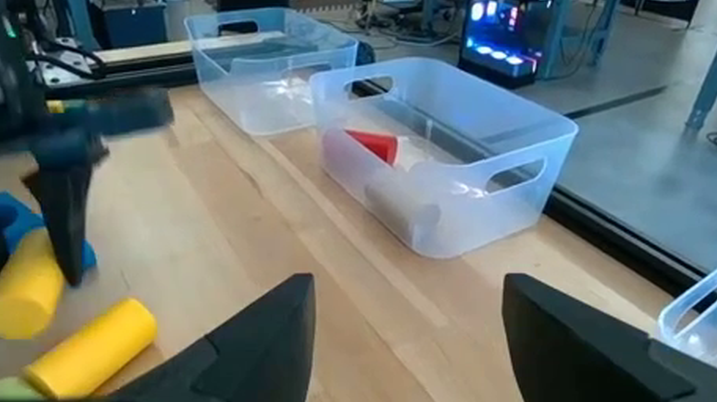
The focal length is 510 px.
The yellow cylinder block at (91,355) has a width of 29 mm.
